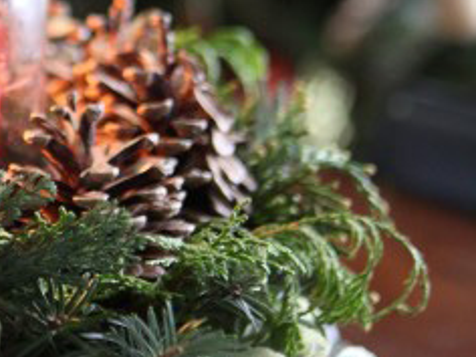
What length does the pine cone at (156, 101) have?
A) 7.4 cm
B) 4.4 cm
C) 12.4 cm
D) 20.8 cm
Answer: A
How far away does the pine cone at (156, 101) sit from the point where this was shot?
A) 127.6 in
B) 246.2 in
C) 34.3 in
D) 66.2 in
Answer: C
